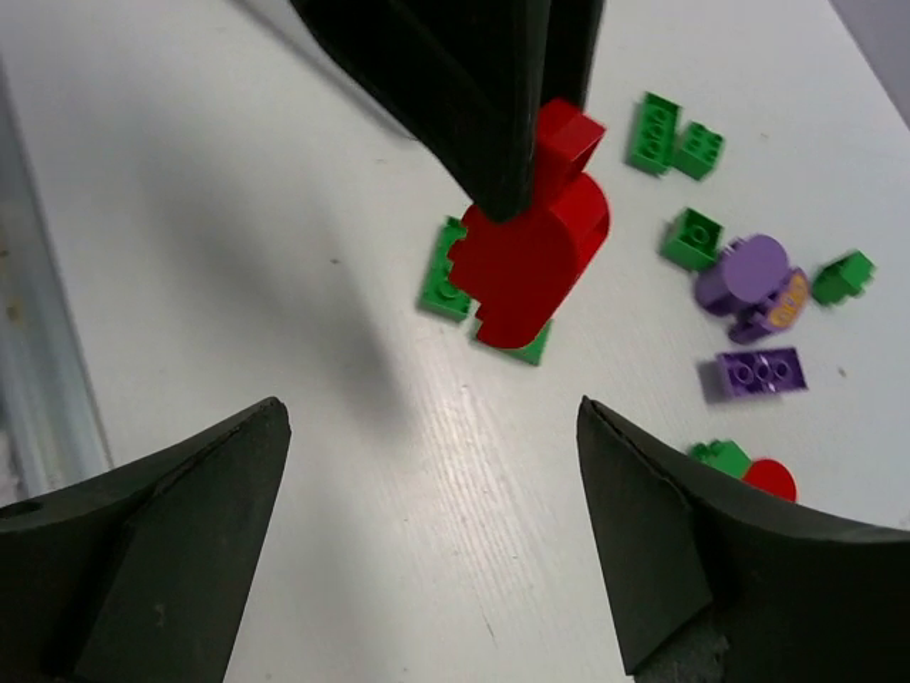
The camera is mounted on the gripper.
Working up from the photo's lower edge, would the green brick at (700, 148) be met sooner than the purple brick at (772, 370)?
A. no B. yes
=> A
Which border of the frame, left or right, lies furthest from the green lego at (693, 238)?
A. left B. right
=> A
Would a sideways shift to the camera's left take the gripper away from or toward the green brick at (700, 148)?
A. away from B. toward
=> A
